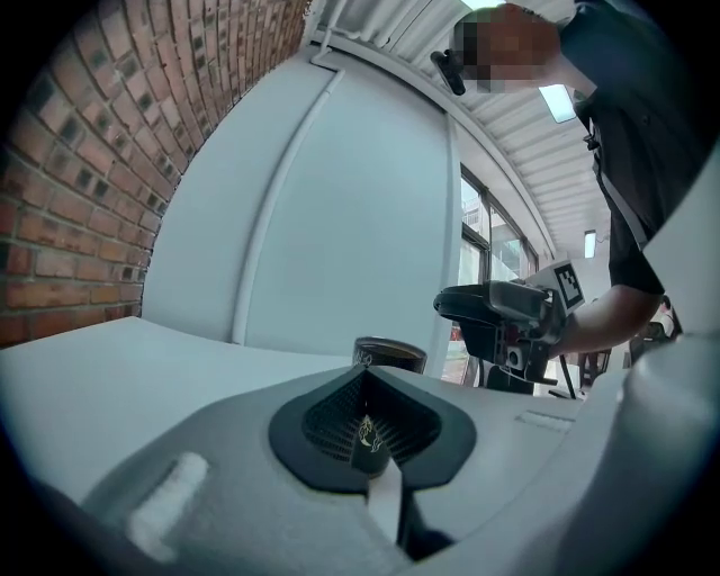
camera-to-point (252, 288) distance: 51 cm.
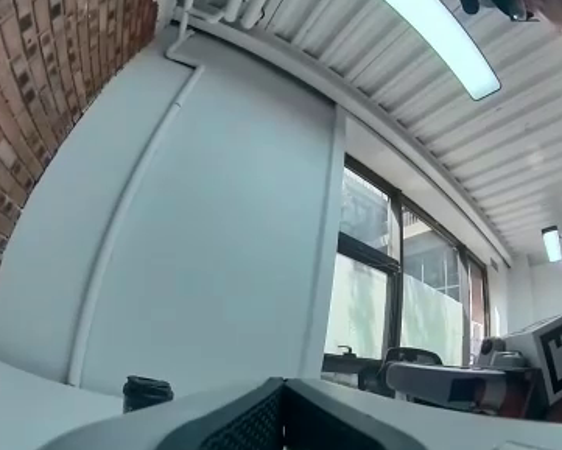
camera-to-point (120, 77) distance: 98 cm.
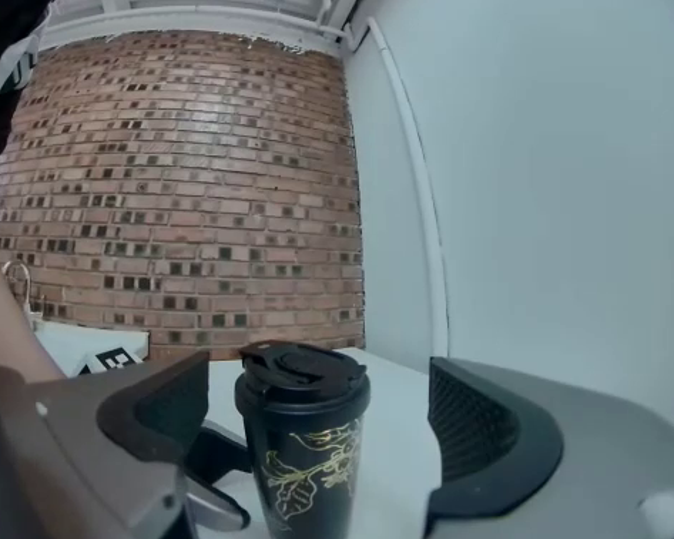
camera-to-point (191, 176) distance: 67 cm.
